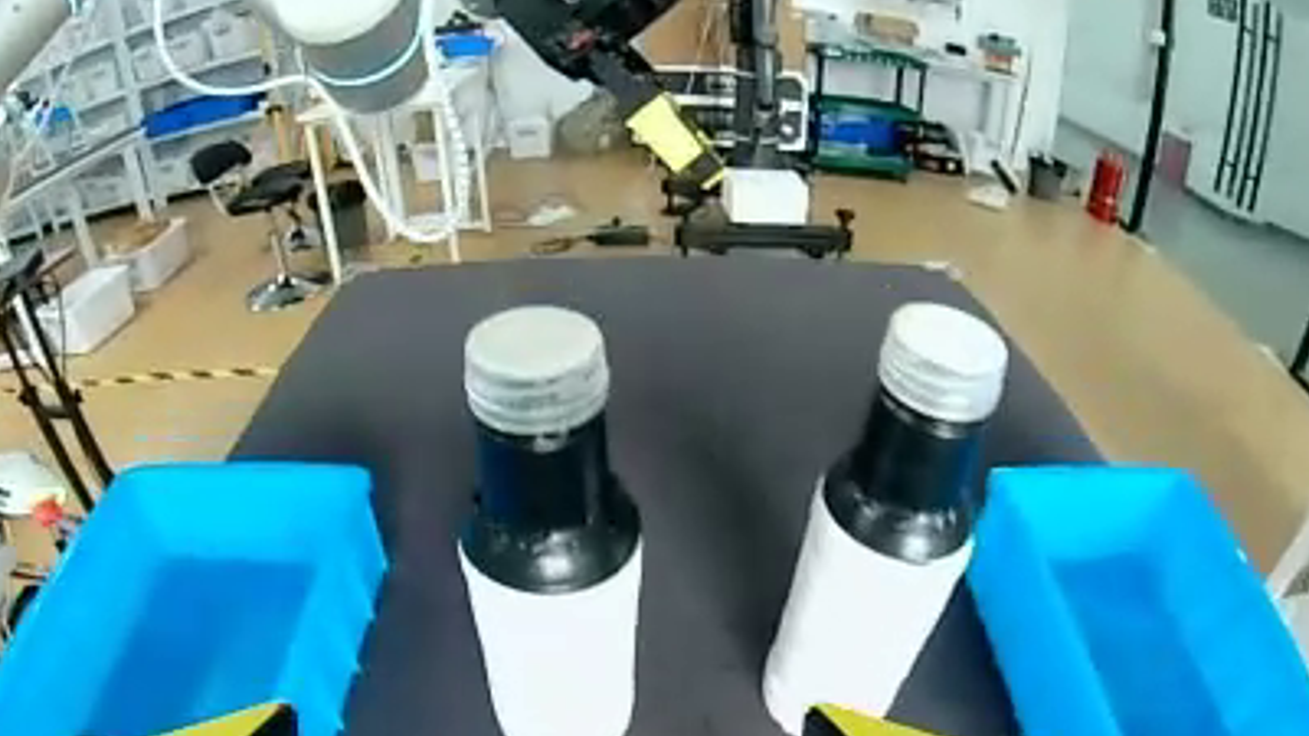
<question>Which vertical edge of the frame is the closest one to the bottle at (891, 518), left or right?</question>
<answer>right</answer>
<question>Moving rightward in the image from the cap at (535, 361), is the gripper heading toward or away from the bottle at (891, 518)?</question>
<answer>toward</answer>
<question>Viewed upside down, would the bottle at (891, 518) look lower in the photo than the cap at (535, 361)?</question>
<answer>no</answer>
